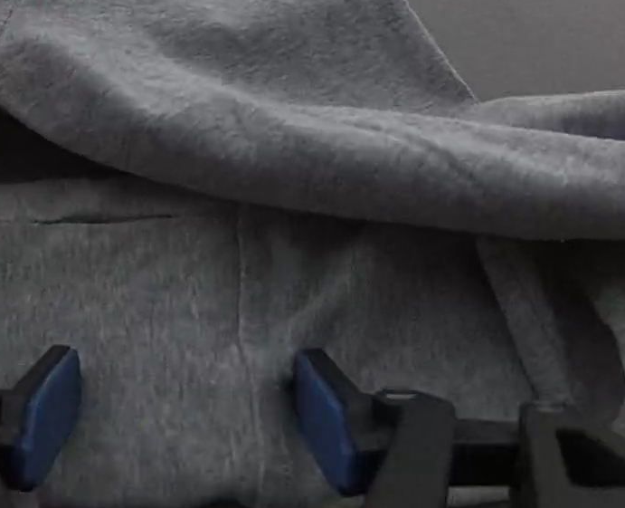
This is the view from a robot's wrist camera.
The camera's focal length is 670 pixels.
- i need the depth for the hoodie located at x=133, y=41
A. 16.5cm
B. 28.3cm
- A
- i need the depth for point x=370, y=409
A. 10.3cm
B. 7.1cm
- A
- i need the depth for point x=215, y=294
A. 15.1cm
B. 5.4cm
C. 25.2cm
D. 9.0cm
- A
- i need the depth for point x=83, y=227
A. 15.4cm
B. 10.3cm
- A
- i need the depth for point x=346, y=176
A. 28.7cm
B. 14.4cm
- B
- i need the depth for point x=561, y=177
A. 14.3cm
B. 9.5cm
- A
